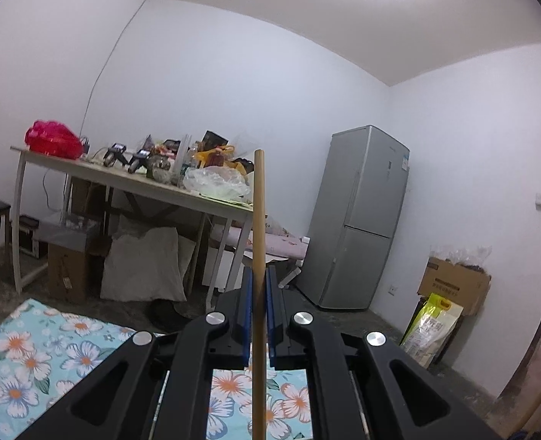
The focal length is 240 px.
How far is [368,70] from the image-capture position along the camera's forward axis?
7.811 ft

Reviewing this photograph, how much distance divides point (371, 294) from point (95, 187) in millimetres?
2520

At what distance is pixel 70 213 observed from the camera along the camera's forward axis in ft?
3.258

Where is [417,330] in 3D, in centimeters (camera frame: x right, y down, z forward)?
(89.2, 66.3, 109.8)

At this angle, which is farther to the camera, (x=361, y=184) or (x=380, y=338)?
(x=361, y=184)

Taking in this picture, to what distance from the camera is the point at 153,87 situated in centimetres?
173.3

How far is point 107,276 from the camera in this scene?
1008mm

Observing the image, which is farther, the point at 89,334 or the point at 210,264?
the point at 210,264

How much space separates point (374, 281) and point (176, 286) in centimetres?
171.5

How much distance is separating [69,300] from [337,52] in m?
3.386

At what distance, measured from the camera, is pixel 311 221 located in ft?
7.590

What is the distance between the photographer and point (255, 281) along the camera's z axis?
0.374ft

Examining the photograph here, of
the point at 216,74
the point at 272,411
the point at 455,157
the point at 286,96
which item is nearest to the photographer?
the point at 272,411

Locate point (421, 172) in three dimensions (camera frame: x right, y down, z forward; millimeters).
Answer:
(1458, -448, 1894)

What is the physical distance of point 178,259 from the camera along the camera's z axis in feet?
4.426

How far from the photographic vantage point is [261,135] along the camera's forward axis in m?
2.092

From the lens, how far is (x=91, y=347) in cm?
21.5

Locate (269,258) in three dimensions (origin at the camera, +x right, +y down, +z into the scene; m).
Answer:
(-0.003, 0.296, 1.817)

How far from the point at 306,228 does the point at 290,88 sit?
1.430 meters

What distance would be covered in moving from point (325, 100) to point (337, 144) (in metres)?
0.534

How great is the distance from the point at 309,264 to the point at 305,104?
5.208 feet

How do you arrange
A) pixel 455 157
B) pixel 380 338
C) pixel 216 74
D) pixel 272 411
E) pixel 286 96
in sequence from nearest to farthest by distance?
pixel 380 338 < pixel 272 411 < pixel 455 157 < pixel 216 74 < pixel 286 96

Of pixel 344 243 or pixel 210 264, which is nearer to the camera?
pixel 210 264
